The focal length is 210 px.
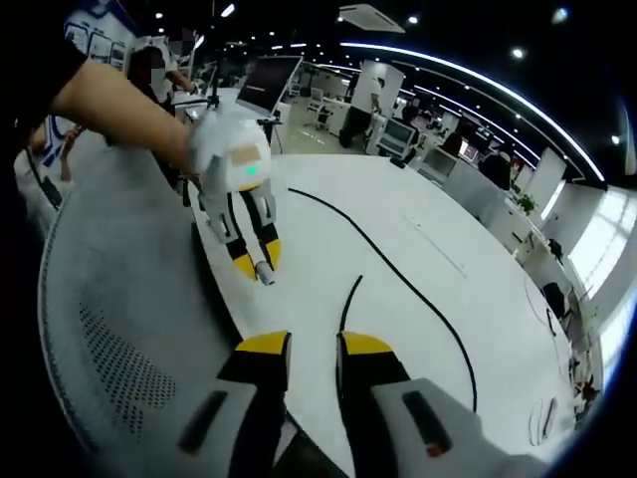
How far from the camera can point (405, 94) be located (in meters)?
4.415

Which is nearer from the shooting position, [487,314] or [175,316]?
[175,316]

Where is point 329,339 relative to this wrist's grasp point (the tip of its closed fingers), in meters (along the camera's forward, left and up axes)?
(0.166, -0.012, -0.084)

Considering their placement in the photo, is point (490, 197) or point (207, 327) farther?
point (490, 197)

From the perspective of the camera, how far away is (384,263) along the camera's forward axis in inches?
17.56

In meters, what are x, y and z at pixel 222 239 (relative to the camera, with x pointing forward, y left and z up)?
(0.214, 0.107, 0.002)

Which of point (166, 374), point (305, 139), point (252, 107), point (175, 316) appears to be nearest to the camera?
point (166, 374)

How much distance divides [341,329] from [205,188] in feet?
0.884

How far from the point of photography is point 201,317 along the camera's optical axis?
25.9 cm

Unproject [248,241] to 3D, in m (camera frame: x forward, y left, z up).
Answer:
(0.391, 0.138, 0.000)

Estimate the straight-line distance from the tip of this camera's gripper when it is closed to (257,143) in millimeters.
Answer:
171

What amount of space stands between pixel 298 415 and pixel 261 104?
2.743ft

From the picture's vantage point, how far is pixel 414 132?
7.389 ft

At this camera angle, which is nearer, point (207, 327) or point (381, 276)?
point (207, 327)

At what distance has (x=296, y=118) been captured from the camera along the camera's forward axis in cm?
409.1

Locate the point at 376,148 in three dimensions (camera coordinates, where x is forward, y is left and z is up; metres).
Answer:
(3.098, -0.933, 1.510)

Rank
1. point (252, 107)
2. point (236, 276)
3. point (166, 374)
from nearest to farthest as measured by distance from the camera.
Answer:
point (166, 374), point (236, 276), point (252, 107)

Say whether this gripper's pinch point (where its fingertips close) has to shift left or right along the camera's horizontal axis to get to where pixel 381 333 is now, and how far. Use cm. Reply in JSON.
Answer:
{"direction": "right", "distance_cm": 10.0}

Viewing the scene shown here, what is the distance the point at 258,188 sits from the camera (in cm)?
22.5

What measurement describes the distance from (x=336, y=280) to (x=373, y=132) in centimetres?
349.3

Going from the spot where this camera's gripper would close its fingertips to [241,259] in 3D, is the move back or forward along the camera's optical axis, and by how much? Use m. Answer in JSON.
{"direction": "forward", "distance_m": 0.110}

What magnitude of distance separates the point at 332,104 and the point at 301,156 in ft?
12.424

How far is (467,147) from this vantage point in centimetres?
229.9

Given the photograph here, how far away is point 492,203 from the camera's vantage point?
101.7cm

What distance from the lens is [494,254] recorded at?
26.54 inches

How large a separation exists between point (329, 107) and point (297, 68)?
3.911m

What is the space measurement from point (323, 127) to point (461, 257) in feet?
13.900
